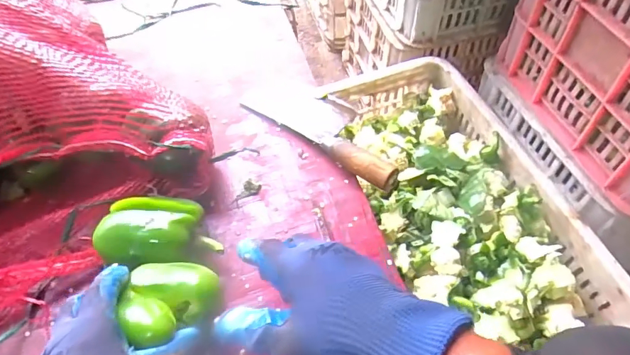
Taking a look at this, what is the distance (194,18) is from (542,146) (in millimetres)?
581

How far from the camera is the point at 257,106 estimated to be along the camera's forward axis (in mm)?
593

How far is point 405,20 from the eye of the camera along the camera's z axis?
731 millimetres

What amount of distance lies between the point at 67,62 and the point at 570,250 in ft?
2.048

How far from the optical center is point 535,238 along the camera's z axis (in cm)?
55.3

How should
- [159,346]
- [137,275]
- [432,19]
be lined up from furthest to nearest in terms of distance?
[432,19], [137,275], [159,346]

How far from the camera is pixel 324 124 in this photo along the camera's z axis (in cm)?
55.5

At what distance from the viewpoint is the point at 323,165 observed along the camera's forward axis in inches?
20.99

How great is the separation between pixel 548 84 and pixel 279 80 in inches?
14.74

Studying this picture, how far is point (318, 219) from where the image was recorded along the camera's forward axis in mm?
490

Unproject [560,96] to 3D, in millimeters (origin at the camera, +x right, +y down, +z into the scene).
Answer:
(329, -109, 590)

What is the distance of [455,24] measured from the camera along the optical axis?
2.372ft

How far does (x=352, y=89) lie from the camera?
0.704 metres

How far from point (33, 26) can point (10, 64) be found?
2.13 inches

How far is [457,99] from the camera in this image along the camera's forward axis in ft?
2.306

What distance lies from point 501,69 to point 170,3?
0.555 m

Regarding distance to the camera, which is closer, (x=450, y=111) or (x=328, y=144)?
(x=328, y=144)

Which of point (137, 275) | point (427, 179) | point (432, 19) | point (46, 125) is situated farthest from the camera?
point (432, 19)

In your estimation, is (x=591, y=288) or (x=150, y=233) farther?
(x=591, y=288)

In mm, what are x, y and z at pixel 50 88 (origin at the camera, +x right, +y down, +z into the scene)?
(-262, -88, 434)

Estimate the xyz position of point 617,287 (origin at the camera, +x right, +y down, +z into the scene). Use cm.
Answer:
(34.5, 12.6, 50.0)

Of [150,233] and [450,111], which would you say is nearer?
[150,233]

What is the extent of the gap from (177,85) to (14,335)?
14.47 inches
